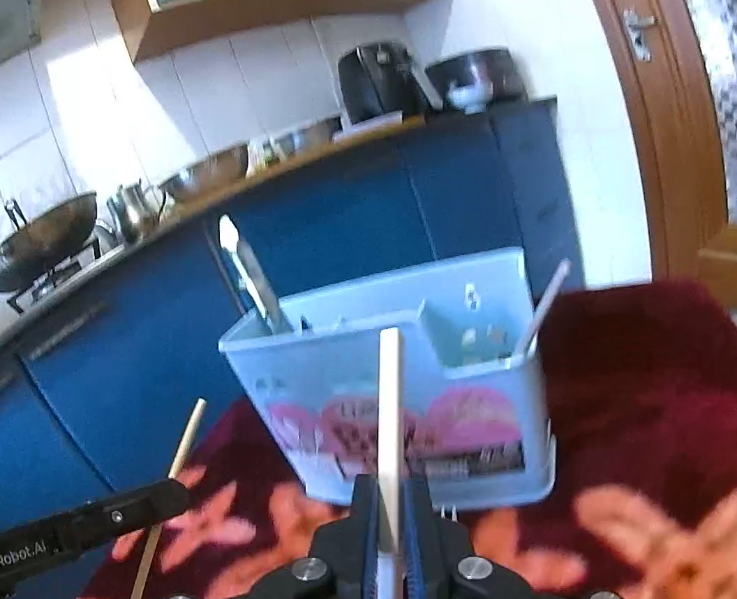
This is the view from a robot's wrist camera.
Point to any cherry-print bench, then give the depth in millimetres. I don't see any cherry-print bench in this image.
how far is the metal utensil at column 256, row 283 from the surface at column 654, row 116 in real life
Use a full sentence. distance from the surface at column 654, row 116 to the metal utensil at column 256, row 283 is roughly 1389 mm
